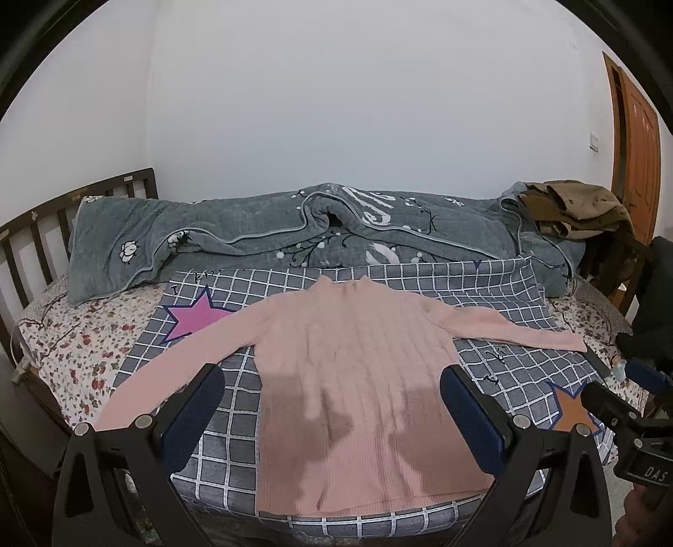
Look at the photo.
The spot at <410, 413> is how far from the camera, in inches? 12.6 inches
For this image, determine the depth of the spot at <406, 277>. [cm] 65.5 centimeters
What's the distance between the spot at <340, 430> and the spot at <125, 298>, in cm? 67.2 centimeters
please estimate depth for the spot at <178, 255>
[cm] 63.0 centimeters
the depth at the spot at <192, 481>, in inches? 9.5 inches
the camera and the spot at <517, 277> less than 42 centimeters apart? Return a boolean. false
